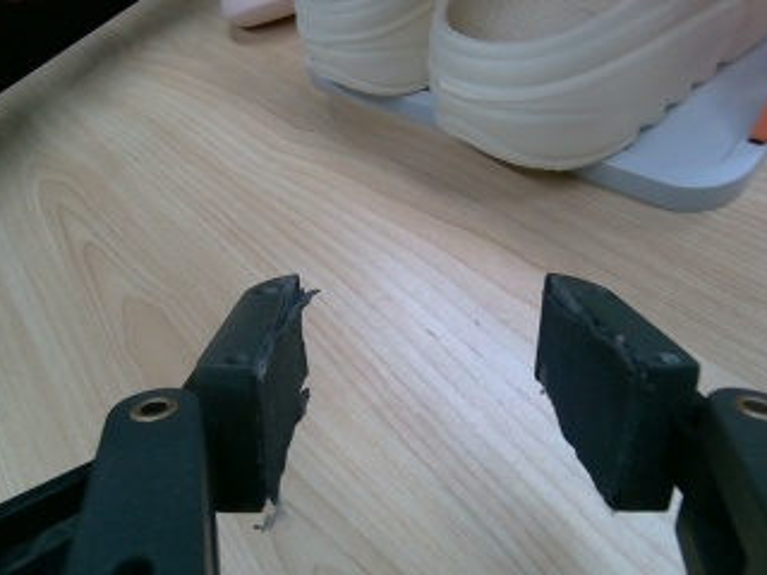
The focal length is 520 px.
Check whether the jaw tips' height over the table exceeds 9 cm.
no
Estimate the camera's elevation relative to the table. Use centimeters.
16.7
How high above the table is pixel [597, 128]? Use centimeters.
3.1
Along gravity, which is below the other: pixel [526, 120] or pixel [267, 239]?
pixel [267, 239]
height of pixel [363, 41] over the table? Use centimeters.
4.6
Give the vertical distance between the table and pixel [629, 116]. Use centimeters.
2.8
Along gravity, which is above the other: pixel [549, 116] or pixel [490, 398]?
pixel [549, 116]
